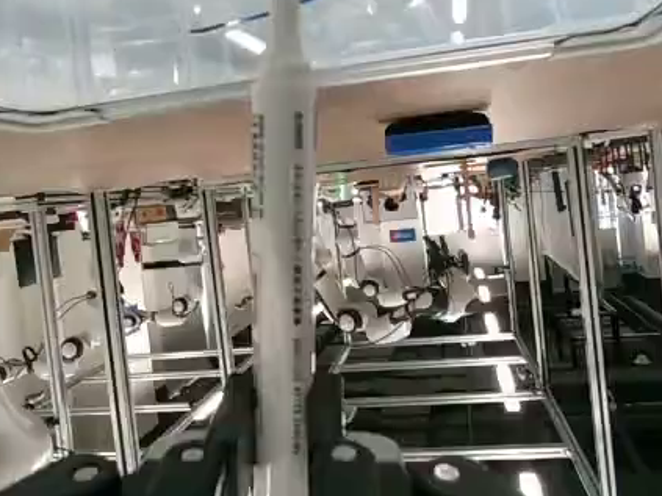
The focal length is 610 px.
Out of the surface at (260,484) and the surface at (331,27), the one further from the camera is the surface at (331,27).
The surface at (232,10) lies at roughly 17.1 centimeters from the camera.
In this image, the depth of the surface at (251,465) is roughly 14.0 centimeters.
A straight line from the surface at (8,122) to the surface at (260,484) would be 22.0 centimeters long.
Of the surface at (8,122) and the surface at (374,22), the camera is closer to the surface at (374,22).
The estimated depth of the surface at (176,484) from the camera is 10.1 centimeters.
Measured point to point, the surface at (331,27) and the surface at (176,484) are 15.1 centimeters apart.
